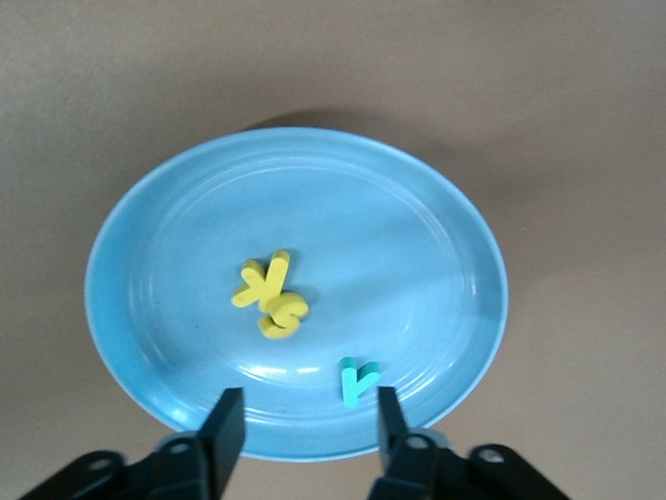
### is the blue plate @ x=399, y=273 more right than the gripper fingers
yep

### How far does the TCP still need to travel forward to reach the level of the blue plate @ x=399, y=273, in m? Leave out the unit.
0.041

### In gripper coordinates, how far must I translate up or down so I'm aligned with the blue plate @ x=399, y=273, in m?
0.050 up

